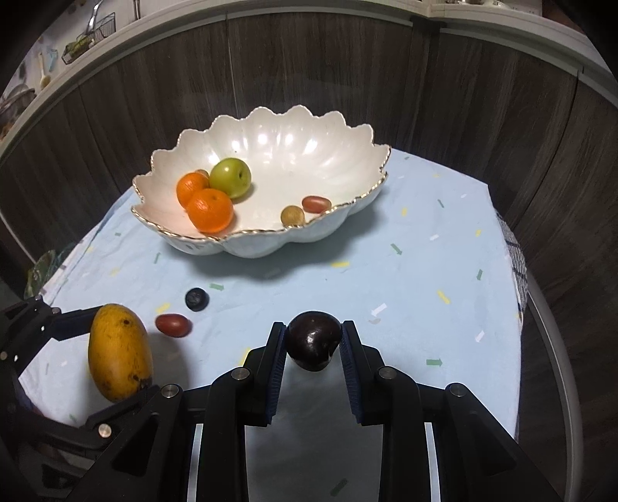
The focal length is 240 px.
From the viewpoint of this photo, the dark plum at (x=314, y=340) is 4.1 inches away.
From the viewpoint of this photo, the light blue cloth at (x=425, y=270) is 8.1 inches away.
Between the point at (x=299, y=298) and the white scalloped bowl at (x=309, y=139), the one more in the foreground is the point at (x=299, y=298).
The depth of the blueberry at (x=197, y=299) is 7.2 inches.
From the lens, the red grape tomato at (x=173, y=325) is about 6.4 inches away.
